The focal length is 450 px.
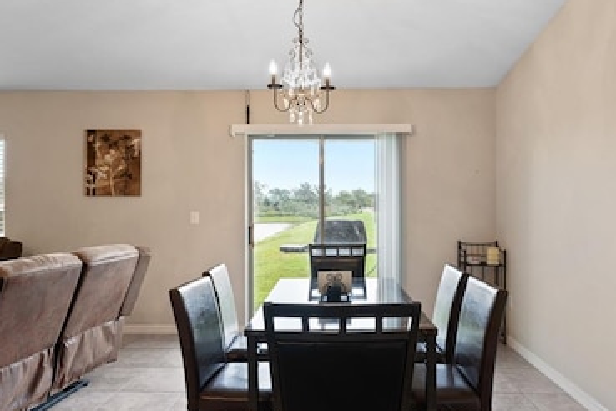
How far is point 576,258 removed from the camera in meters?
2.78

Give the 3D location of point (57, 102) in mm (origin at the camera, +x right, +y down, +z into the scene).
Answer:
(-2420, -998, 4512)

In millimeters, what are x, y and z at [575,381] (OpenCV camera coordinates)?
(1736, 1141, 2766)

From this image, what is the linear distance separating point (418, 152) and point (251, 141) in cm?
164

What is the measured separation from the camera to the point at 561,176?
2.97 m

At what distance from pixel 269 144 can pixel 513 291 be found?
265 centimetres

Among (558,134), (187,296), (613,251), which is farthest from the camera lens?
(558,134)

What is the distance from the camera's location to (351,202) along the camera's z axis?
4.44 m

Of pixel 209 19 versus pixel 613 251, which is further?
pixel 209 19

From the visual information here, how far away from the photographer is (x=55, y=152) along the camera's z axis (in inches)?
178

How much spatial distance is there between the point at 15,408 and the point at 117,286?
87 centimetres

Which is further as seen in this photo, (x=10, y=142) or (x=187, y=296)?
(x=10, y=142)

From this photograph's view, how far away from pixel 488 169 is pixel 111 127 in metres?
3.69

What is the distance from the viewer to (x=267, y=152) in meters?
4.45

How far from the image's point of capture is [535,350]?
3381 mm

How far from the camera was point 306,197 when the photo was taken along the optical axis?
4432mm

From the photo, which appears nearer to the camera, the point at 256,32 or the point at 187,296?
the point at 187,296

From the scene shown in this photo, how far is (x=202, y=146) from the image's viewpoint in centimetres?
441

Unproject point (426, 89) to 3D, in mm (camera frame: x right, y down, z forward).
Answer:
(1164, -1126, 4279)

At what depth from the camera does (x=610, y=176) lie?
242 centimetres

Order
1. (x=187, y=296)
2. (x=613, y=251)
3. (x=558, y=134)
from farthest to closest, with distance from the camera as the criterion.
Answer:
(x=558, y=134), (x=613, y=251), (x=187, y=296)

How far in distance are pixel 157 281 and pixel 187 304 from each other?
2.75 metres

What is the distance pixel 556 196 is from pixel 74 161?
169 inches
